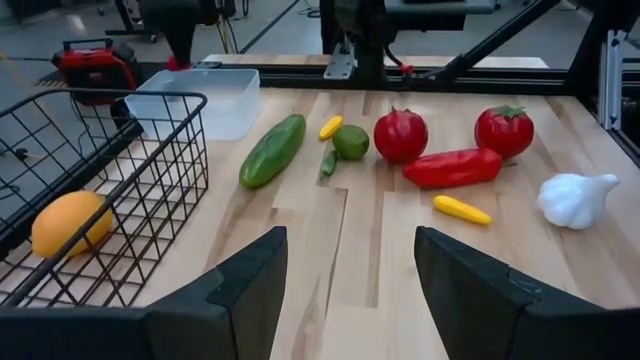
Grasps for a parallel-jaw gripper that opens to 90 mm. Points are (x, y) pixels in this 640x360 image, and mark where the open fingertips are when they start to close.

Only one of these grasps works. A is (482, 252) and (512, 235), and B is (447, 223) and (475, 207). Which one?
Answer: B

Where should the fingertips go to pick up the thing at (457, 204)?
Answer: [[472, 237], [477, 203]]

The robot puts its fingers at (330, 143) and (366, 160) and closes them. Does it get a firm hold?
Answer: Yes

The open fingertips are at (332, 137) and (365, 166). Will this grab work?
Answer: Yes

